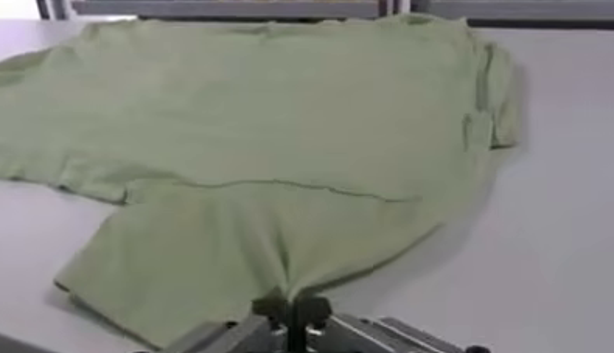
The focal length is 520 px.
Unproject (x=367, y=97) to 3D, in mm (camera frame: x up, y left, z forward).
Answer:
(69, -53, 461)

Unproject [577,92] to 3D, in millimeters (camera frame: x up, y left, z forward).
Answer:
(72, -234, 460)

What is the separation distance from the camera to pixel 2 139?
1.368 ft

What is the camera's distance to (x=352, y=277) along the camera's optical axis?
0.26 metres

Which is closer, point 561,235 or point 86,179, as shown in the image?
point 561,235

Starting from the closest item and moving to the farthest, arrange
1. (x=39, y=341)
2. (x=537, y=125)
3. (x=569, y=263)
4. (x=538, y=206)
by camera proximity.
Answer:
(x=39, y=341)
(x=569, y=263)
(x=538, y=206)
(x=537, y=125)

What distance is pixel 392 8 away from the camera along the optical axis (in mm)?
1098

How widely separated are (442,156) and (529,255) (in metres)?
0.10

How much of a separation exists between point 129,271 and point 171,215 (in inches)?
1.66

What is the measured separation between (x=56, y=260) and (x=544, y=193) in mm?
293

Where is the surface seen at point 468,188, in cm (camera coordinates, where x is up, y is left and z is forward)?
(-0.8, -9.9, 32.4)

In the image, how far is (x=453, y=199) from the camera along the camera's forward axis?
31.3cm

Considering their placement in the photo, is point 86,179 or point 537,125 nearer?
point 86,179

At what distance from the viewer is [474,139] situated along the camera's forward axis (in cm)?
37.9

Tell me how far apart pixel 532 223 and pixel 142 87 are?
1.259 feet

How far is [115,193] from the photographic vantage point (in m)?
0.33

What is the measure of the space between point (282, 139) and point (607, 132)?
0.24 metres

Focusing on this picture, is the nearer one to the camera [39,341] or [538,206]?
[39,341]

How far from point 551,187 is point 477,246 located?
85 millimetres

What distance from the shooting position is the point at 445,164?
0.35 meters

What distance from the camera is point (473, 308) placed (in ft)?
0.79

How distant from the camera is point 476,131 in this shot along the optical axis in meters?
0.39

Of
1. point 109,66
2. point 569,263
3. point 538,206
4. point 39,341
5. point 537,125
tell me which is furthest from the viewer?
point 109,66
